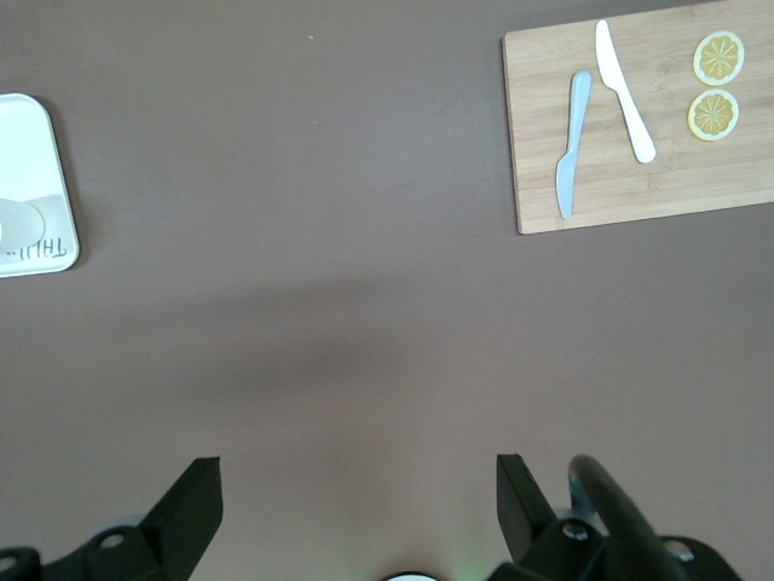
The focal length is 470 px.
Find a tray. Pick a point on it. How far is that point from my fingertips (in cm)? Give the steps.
Where the fingertips would meet: pixel (359, 462), depth ~ 16.4 cm
Tray: pixel (29, 147), depth ~ 58.3 cm
Forward = object depth - fingertip depth = 58.3 - 16.4 = 41.9 cm
Right of the fingertips ~ -44.2 cm
Down from the fingertips ~ -24.2 cm
Distance = sqrt(forward**2 + right**2 + down**2) = sqrt(41.9**2 + (-44.2)**2 + (-24.2)**2) = 65.5 cm
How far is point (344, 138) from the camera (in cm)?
57.8
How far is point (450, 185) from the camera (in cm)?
58.6
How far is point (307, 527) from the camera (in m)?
0.677
